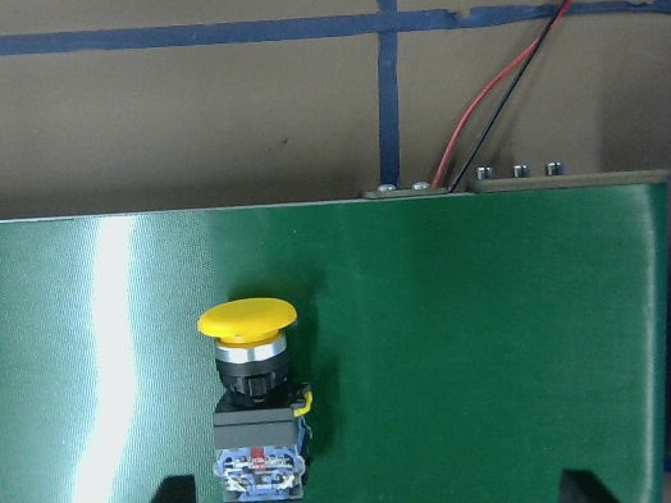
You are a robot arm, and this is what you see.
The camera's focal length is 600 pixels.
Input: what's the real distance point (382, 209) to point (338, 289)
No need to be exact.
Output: Approximately 0.04 metres.
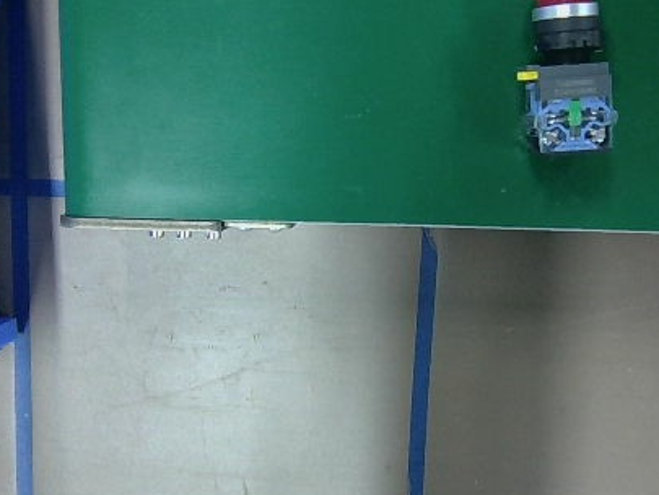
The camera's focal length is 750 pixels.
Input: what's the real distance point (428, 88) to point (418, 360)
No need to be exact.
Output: Approximately 0.17 metres.
